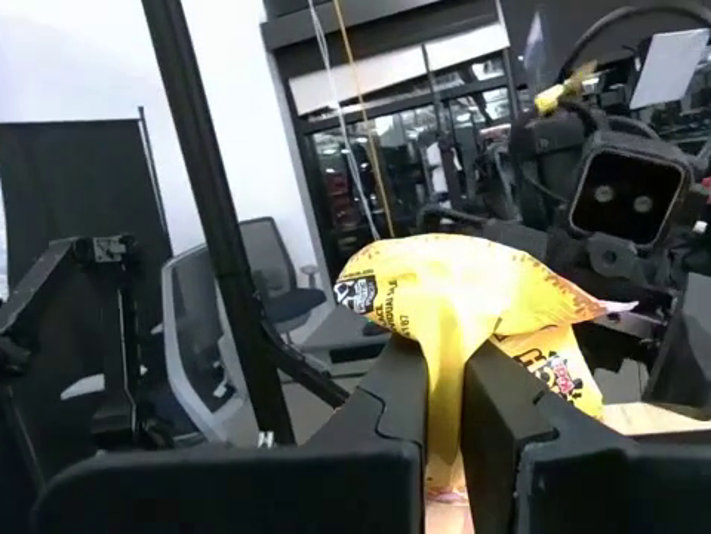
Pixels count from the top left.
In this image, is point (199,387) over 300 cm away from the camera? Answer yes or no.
No
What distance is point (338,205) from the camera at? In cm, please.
Approximately 382.6 cm
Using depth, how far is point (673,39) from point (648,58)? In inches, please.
Approximately 6.0 in
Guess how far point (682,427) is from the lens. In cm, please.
Approximately 59.0 cm
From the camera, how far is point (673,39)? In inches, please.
Approximately 100.2 in
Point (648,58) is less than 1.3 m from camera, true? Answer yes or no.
No
